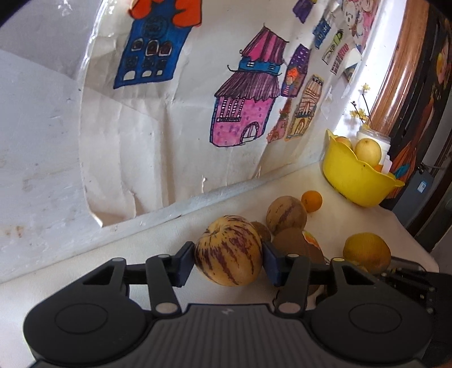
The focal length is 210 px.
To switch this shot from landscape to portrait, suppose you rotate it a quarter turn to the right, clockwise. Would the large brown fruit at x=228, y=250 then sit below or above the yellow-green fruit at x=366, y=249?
above
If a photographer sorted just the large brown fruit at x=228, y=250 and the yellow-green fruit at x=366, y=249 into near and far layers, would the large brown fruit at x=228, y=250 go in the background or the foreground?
the foreground
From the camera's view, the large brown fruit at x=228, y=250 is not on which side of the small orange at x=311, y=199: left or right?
right
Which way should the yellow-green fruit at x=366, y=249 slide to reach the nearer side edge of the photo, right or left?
right
